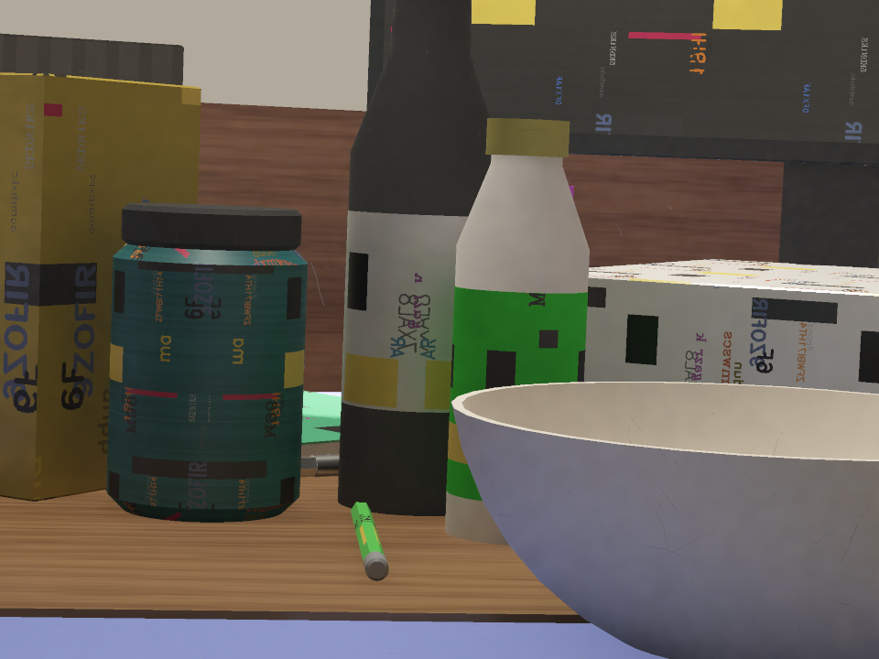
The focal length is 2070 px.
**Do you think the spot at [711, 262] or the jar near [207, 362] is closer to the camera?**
the jar near [207, 362]

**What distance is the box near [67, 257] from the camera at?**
0.792 metres

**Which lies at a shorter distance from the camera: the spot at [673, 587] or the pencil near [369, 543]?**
the spot at [673, 587]

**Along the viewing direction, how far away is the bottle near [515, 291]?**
0.729 metres

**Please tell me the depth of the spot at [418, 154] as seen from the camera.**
0.779 metres

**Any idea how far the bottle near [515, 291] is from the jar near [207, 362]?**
0.115 metres

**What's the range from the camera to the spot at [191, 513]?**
0.753 metres

